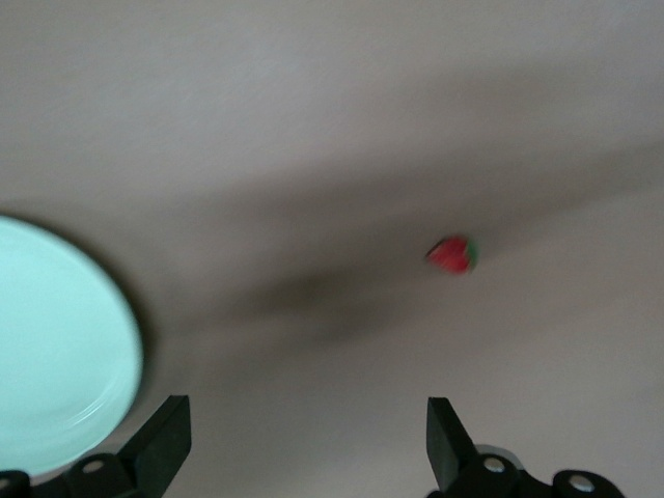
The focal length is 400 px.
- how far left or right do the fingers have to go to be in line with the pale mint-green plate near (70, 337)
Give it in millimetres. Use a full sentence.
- Measured left/right from the fingertips, the pale mint-green plate near (70, 337) sits 187 mm left.
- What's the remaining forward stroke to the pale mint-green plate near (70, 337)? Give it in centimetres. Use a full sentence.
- Measured along the approach axis, the fingertips are short of the pale mint-green plate near (70, 337) by 13.1 cm.
